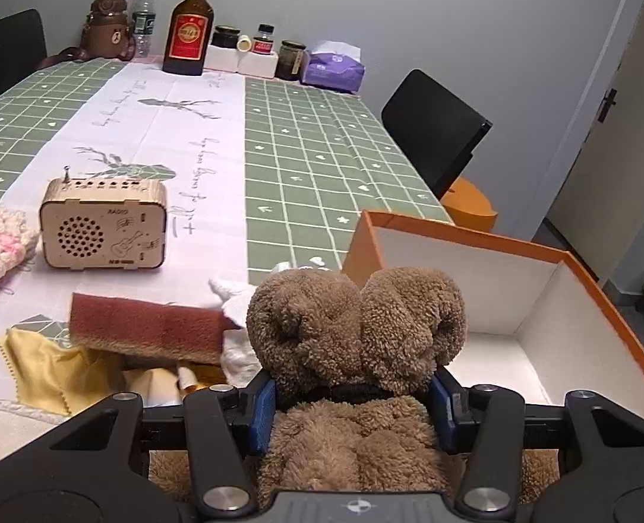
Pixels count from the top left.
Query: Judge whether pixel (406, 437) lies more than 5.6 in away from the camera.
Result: No.
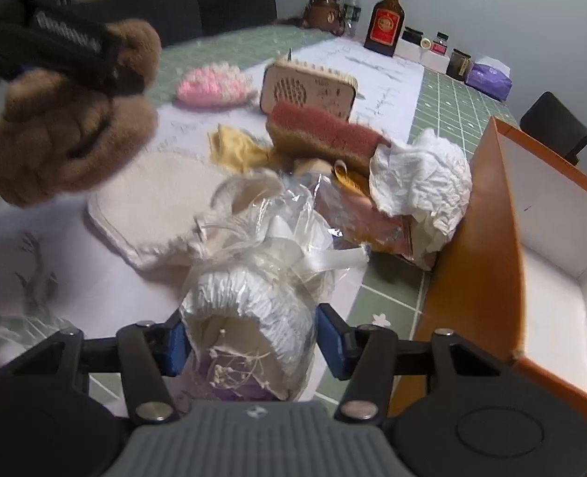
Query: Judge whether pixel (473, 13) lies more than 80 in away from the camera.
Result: No.
